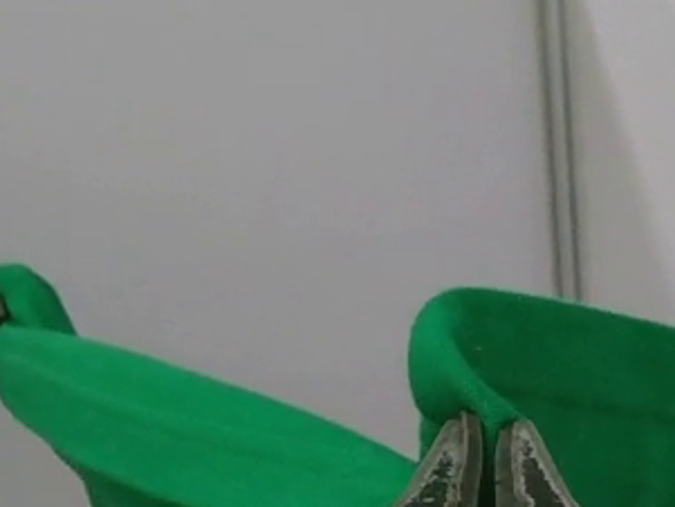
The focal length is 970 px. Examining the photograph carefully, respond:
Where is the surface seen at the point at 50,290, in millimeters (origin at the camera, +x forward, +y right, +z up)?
(421, -113, -16)

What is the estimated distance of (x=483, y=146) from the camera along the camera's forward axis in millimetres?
996

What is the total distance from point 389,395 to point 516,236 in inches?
8.44

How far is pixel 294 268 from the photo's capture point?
931 mm

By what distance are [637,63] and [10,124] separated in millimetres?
572

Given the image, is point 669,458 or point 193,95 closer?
point 669,458

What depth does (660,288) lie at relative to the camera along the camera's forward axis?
0.957 meters

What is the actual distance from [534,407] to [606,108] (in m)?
0.879

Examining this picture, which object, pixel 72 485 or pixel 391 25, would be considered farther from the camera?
pixel 391 25

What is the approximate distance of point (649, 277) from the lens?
972 mm

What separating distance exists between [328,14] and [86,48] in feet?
0.714

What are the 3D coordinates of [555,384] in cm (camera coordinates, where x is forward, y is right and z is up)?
(16.6, 3.8, -2.3)

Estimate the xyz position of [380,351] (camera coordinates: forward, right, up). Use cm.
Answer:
(97.1, 4.5, -9.7)

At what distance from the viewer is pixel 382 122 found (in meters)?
0.960

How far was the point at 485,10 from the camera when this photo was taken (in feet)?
3.272

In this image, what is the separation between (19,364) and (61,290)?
1.767 feet

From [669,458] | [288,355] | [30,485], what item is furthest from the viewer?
[288,355]

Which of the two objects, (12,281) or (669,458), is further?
(12,281)

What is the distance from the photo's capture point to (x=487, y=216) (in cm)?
100.0

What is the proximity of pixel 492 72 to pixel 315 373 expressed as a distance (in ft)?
1.164

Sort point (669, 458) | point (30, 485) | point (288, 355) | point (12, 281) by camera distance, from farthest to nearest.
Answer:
1. point (288, 355)
2. point (30, 485)
3. point (12, 281)
4. point (669, 458)

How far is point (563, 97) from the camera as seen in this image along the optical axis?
1035 mm

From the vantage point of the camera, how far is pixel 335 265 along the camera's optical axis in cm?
94.6
